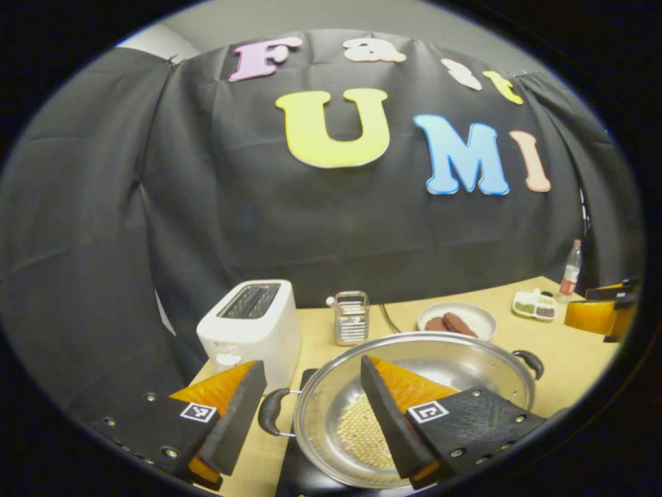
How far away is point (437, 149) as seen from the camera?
604 mm

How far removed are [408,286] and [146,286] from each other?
2.915ft

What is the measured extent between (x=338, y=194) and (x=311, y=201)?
0.081 m

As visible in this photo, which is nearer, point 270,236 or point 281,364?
point 281,364

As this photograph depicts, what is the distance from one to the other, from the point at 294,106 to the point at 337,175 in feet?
0.986

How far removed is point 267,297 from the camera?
0.380 metres

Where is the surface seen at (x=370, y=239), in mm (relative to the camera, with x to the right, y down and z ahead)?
(121, -32, 663)

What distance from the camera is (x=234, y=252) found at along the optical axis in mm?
642

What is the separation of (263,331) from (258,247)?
1.364 feet

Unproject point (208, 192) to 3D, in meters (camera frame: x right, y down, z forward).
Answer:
(-0.374, -0.198, 0.587)

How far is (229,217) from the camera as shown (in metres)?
0.614

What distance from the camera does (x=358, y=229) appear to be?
65.4cm

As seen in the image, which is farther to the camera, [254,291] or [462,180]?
[462,180]

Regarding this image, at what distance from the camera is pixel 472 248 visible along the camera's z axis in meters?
0.679

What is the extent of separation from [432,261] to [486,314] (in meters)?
0.279

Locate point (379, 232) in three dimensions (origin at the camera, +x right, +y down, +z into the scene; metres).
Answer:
(0.149, -0.056, 0.660)

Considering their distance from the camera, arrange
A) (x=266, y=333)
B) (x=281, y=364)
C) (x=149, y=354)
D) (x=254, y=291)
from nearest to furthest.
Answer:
(x=266, y=333) < (x=281, y=364) < (x=254, y=291) < (x=149, y=354)

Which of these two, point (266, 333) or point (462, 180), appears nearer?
point (266, 333)

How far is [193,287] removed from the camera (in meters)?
0.644

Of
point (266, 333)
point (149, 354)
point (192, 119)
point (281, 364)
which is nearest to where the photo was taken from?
point (266, 333)

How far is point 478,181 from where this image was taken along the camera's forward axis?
632 millimetres

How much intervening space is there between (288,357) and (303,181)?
51.1cm

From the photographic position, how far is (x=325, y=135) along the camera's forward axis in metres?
0.575
